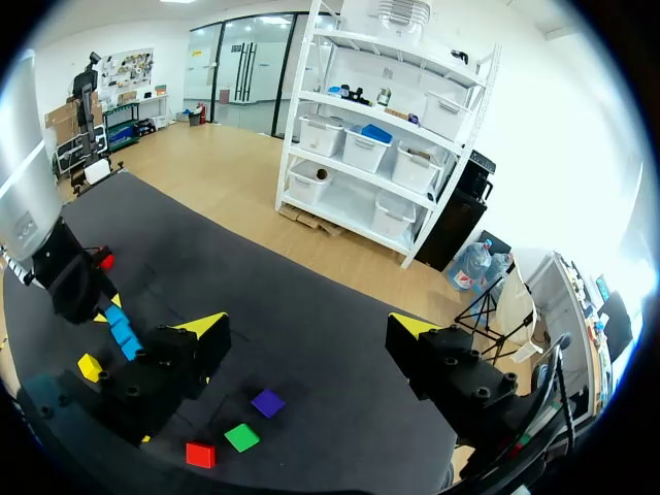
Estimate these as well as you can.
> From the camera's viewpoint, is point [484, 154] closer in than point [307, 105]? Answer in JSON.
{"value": true}
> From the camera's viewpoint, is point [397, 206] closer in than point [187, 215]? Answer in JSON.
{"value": false}
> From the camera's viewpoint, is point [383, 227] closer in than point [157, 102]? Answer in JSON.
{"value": true}
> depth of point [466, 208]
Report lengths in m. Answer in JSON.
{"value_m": 1.25}
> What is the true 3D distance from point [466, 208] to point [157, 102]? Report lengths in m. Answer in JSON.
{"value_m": 4.40}
